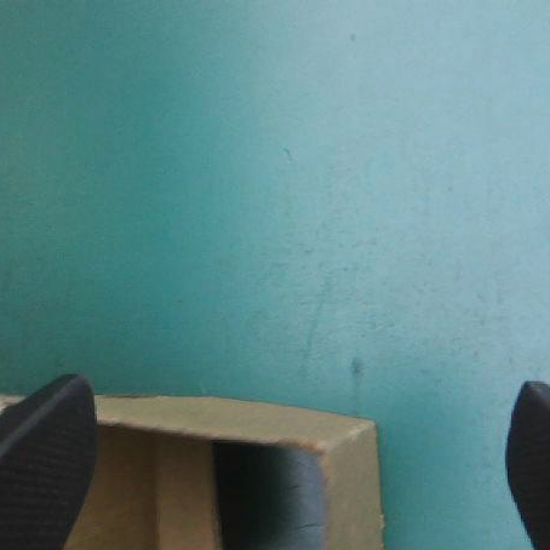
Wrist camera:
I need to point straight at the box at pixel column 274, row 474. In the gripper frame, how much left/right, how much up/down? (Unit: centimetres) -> left by 1.5 cm, down by 16.4 cm
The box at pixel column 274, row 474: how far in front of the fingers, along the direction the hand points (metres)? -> around 0.178 m
